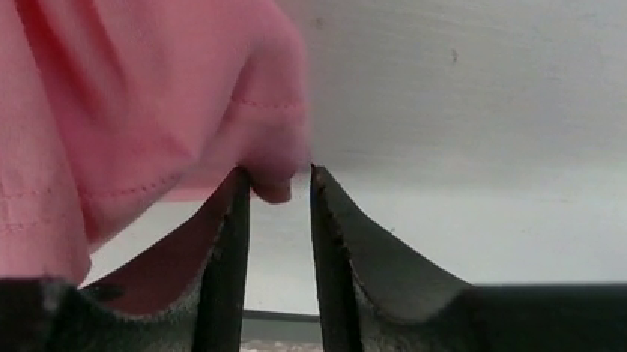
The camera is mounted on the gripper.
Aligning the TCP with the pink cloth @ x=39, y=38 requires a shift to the left.
